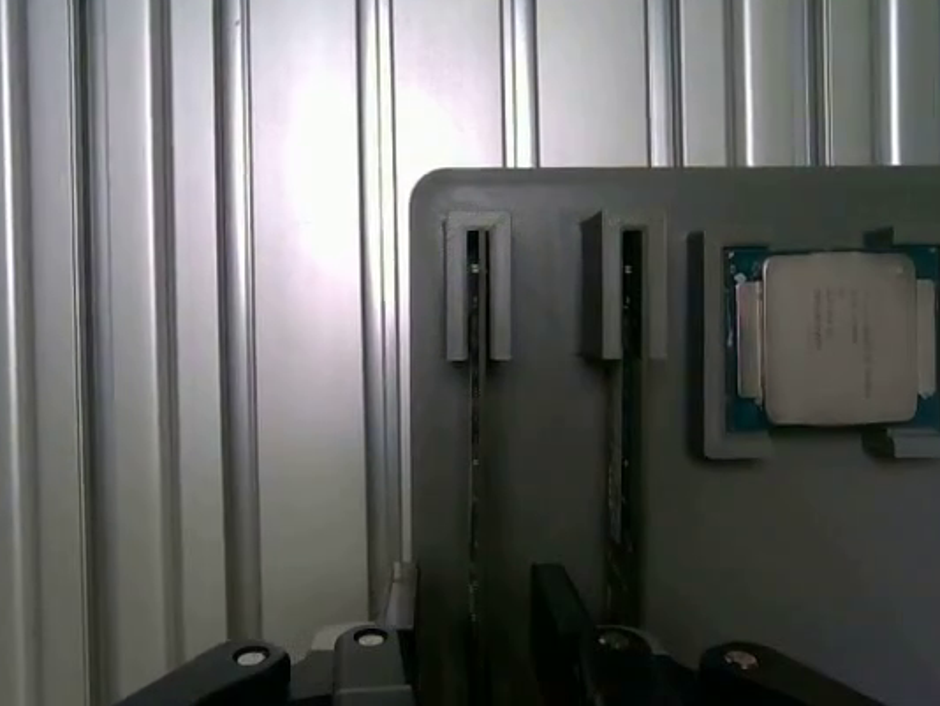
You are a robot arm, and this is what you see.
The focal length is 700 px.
- Can the hand, opened 2 cm, get around the square silver processor?
A: No
B: Yes
- A
- Tell me the distance between the ribbed bench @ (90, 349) and the ram @ (476, 441).
A: 11.0 cm
B: 5.3 cm
- A
